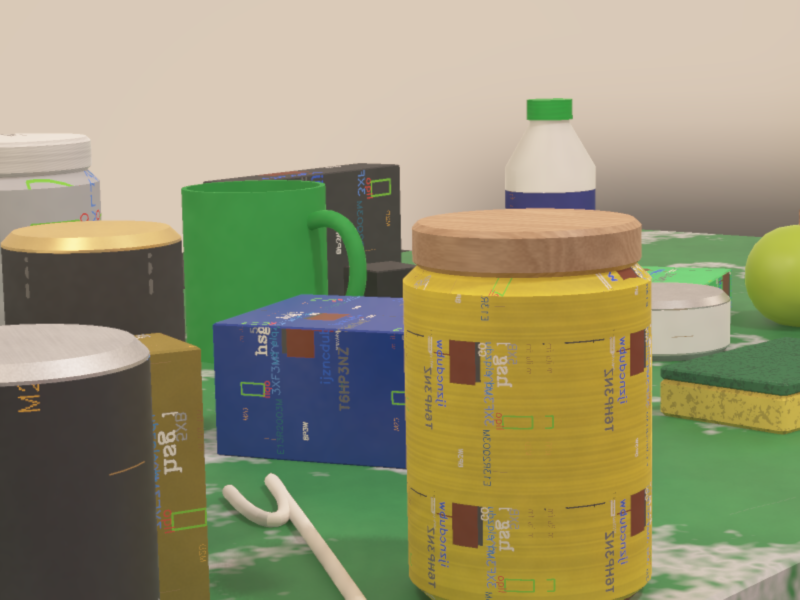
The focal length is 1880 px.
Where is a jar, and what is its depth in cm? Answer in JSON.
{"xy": [528, 406], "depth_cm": 60.0}
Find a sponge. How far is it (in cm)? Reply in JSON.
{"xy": [738, 387], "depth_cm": 89.3}
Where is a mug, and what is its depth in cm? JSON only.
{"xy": [257, 249], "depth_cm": 108.1}
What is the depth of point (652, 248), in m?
1.598
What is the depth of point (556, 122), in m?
1.207
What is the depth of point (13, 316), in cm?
67.9
